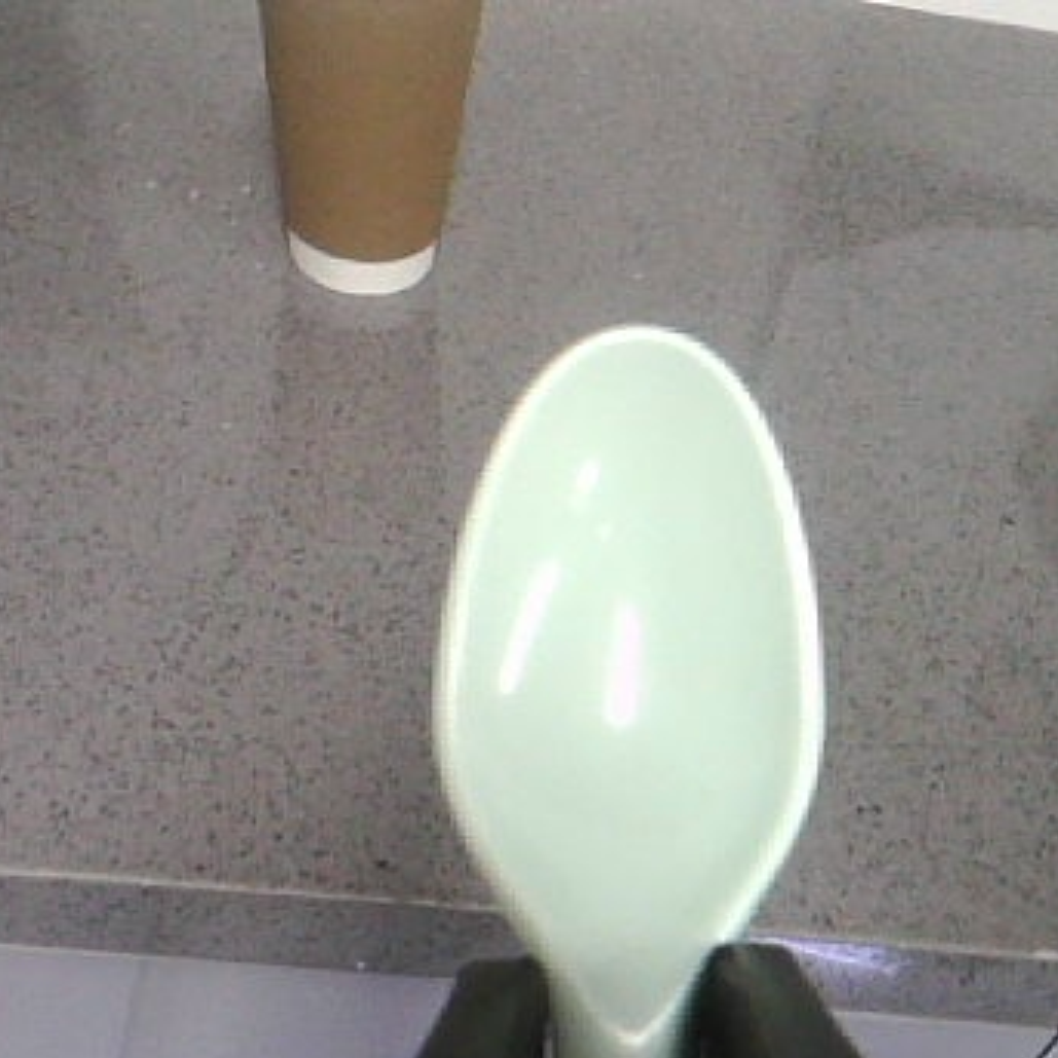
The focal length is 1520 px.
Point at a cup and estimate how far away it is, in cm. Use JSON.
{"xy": [365, 75], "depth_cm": 52.5}
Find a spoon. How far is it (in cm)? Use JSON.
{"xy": [627, 726], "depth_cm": 13.4}
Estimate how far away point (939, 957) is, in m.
0.428
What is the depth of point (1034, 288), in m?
0.693
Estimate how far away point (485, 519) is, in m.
0.141
